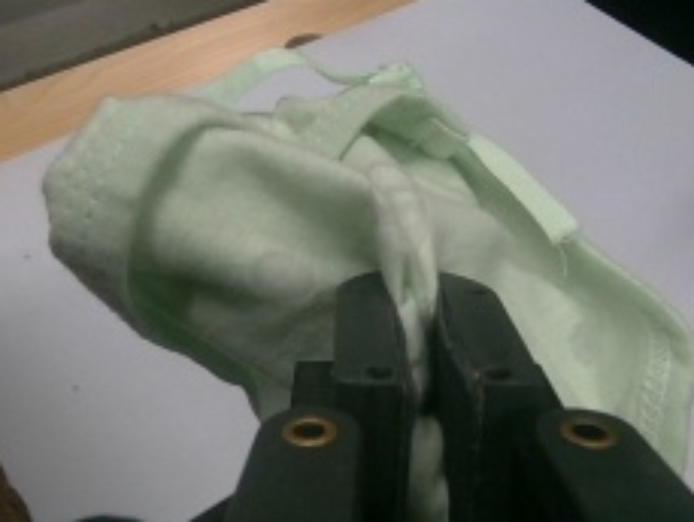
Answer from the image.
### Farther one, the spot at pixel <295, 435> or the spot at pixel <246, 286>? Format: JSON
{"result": "spot at pixel <246, 286>"}

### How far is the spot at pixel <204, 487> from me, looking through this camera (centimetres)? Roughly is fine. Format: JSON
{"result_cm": 31}

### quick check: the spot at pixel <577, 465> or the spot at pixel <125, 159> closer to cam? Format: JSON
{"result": "spot at pixel <577, 465>"}

